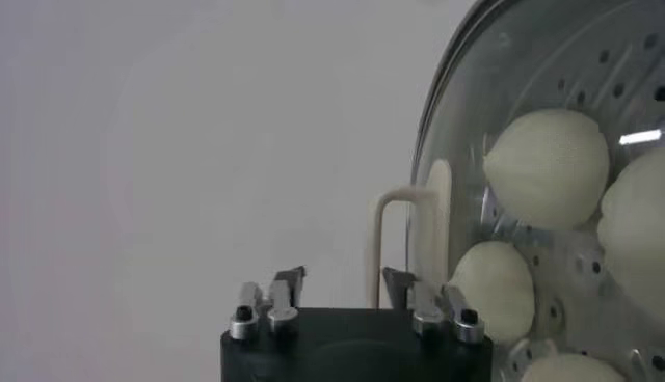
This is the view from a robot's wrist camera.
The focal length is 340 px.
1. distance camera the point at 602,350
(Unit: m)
0.197 m from the camera.
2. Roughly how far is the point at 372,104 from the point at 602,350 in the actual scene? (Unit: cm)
Roughly 39.8 cm.
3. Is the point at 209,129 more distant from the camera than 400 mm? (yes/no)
yes
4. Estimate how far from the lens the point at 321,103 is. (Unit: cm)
That's 51.0 cm.
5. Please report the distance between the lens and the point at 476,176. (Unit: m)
0.298 m, roughly.
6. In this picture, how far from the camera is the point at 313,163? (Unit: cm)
Close to 51.5 cm.
